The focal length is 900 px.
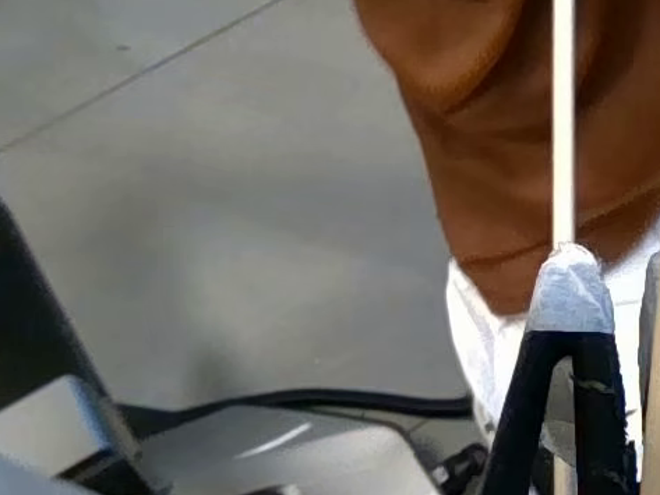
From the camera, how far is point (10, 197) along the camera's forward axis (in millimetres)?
1228

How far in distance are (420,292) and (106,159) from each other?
43.8 centimetres

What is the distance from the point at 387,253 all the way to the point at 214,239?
208 mm

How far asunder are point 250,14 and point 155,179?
10.12 inches

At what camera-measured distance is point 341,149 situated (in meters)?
1.146

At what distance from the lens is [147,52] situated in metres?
1.277

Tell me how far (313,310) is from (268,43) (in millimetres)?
379

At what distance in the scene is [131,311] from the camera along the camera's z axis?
1.121 meters

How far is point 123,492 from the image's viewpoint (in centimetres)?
53.4

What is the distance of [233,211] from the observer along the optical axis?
3.757 ft

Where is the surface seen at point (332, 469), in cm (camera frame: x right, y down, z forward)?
(0.3, 17.3, 71.8)

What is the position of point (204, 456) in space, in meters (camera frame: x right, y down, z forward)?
(-0.096, 0.167, 0.754)

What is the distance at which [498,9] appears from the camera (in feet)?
1.138

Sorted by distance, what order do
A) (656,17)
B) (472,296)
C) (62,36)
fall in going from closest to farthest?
(656,17), (472,296), (62,36)

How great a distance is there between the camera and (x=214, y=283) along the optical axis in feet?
3.644

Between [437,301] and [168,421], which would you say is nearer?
[168,421]

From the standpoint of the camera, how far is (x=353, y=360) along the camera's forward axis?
40.33 inches

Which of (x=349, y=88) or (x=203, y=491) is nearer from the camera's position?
(x=203, y=491)

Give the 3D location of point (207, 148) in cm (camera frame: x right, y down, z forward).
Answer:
(-14.2, -12.1, 119.2)

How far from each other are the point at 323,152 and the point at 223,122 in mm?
137

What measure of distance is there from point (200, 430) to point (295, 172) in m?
0.446

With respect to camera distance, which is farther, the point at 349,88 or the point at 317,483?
the point at 349,88

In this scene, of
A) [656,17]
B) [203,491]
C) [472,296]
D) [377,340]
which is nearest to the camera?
[656,17]
